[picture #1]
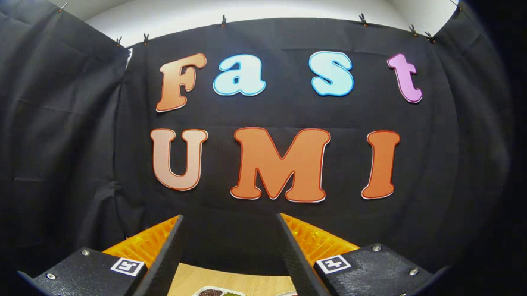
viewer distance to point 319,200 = 27.3 inches.
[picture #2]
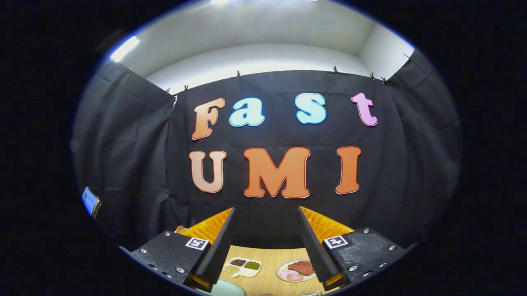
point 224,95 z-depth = 35.0 inches.
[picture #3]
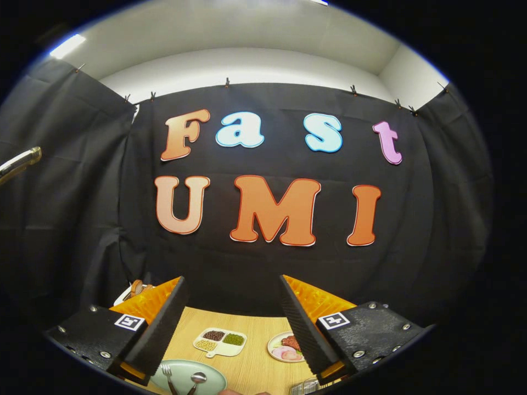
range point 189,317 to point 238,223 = 20.7 inches.
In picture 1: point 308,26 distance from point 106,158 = 51.6 inches.
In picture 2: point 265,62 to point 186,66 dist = 41.5 inches.
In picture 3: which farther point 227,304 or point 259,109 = Point 259,109.
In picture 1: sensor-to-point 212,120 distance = 30.9 inches.
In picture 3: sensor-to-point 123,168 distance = 31.4 inches.
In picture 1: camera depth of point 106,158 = 30.2 inches.
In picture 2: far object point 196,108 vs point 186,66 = Point 186,66.
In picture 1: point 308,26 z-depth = 30.5 inches.
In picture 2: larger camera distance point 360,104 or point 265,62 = Point 265,62.
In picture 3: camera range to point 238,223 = 29.4 inches.
